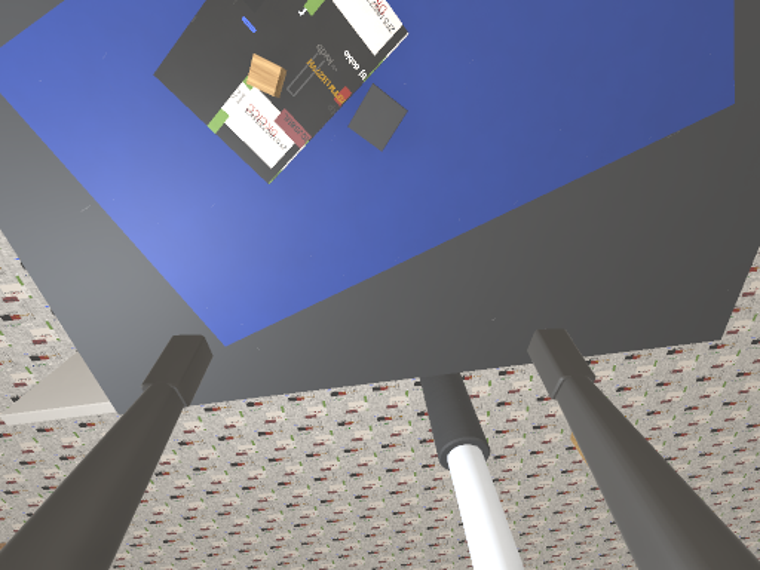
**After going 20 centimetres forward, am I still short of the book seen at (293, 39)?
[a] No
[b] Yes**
b

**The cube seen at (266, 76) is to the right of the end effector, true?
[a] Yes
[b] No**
b

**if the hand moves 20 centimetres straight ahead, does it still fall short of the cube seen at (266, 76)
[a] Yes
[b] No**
a

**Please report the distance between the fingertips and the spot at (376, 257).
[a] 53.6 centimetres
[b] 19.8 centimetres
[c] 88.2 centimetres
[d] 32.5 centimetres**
d

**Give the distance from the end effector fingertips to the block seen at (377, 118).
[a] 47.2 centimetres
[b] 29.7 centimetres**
b

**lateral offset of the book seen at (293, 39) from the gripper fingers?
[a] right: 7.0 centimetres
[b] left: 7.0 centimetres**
b

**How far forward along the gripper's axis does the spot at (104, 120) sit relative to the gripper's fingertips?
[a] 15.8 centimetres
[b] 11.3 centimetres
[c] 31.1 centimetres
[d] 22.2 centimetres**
c

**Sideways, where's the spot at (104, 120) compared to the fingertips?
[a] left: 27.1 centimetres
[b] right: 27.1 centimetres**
a

